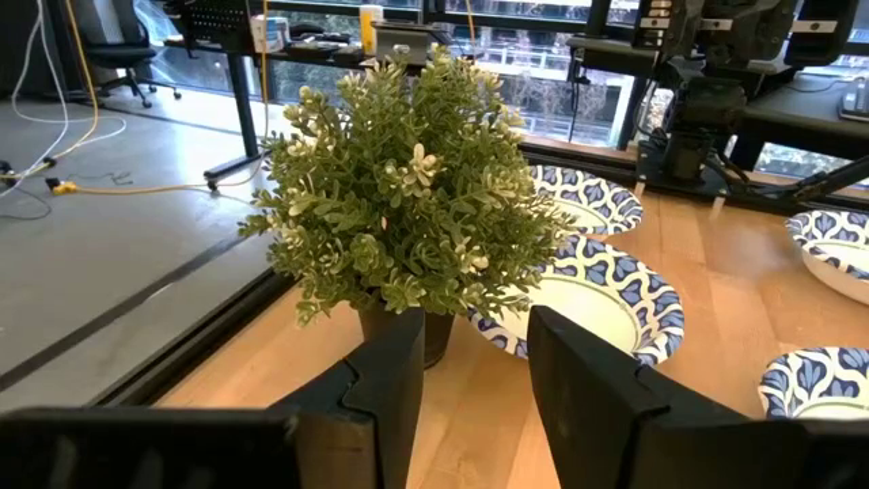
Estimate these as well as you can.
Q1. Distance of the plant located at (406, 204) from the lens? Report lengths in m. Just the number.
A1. 0.232

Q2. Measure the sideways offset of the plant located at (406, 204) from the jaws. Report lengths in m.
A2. 0.027 to the left

